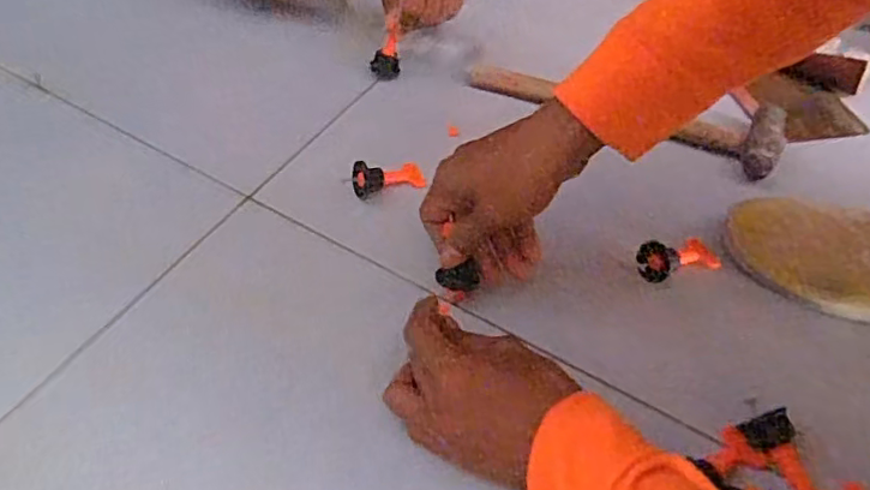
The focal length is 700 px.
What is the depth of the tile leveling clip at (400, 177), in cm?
62.2
